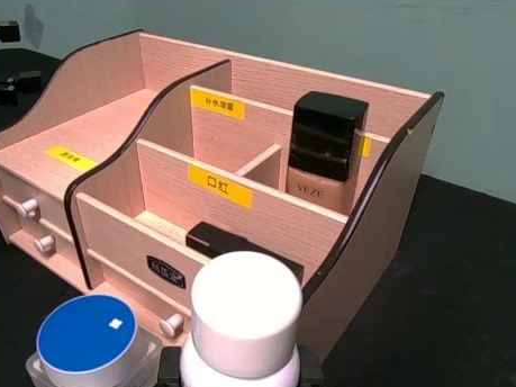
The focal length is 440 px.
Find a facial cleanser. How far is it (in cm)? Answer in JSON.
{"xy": [242, 351], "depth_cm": 12.3}
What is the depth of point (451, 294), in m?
0.326
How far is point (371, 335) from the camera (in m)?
0.300
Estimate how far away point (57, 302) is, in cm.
32.8
